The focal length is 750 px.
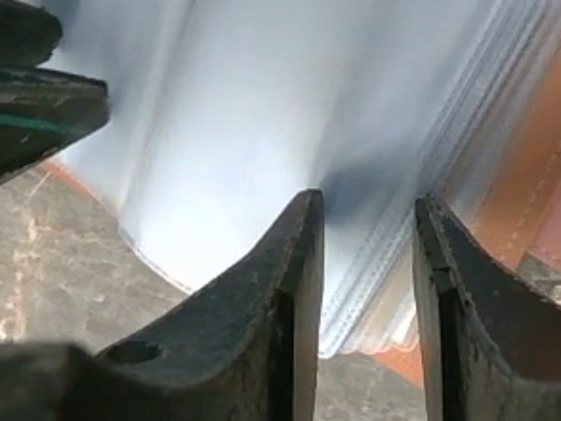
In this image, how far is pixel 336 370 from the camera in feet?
0.62

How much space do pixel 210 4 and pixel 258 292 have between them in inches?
3.15

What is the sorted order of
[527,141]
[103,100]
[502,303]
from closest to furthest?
[502,303], [527,141], [103,100]

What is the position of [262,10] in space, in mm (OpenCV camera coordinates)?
(-4, -41, 151)

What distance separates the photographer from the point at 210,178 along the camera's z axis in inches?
6.71

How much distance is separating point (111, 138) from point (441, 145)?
8.2 centimetres

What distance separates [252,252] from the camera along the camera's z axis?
0.12 m

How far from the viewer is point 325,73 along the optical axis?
149mm

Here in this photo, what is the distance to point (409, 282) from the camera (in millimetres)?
160

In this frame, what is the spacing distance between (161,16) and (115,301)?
87mm

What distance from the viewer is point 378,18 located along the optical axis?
140 mm

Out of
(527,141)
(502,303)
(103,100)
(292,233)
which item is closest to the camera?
(502,303)

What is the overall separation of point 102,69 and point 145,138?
0.062 feet

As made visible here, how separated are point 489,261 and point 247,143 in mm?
72

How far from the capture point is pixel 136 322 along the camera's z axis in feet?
0.70

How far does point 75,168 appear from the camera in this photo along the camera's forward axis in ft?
0.65

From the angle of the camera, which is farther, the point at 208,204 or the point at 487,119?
the point at 208,204

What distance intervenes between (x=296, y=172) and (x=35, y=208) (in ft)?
0.30

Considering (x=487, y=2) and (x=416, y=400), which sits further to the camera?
(x=416, y=400)

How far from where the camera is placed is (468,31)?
133 millimetres

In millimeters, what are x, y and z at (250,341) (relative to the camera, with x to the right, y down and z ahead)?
(-3, 14, 81)

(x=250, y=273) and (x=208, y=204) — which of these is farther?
(x=208, y=204)

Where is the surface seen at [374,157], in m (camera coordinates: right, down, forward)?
(0.019, -0.011, 0.150)
